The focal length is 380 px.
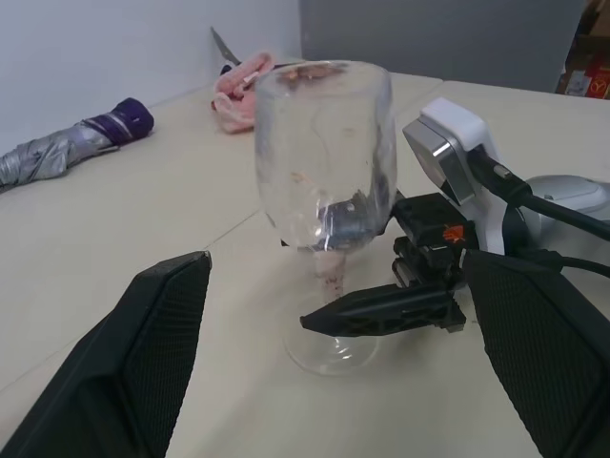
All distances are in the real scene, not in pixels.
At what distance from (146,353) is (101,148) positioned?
0.510 metres

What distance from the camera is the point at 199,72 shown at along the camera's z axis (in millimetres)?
693

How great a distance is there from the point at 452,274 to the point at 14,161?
48.9 centimetres

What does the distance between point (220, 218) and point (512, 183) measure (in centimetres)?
27.8

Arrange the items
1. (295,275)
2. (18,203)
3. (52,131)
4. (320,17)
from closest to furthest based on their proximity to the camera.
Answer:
(295,275) < (18,203) < (52,131) < (320,17)

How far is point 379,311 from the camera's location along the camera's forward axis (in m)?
0.184

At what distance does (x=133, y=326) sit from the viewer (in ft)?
0.209

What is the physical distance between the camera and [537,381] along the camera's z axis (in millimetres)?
72

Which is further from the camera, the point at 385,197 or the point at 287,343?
the point at 287,343

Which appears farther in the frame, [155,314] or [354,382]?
[354,382]

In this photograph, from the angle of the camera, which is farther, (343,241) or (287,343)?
(287,343)

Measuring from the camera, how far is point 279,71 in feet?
0.576

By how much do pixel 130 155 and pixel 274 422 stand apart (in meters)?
0.412

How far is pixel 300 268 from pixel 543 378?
0.811 ft

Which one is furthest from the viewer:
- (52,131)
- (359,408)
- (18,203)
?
(52,131)

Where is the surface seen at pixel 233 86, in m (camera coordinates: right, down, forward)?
(-0.108, -0.219, 0.566)

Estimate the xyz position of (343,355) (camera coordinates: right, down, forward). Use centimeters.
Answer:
(2.5, 8.2, 24.8)

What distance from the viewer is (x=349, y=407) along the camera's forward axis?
0.220 metres

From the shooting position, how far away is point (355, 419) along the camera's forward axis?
214 millimetres

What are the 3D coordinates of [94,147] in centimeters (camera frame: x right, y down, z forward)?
(-27.5, -10.9, 48.5)

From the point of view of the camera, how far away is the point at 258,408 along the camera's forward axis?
0.224 meters

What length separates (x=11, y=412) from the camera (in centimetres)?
22.9

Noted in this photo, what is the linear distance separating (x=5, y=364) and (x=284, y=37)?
31.77 inches
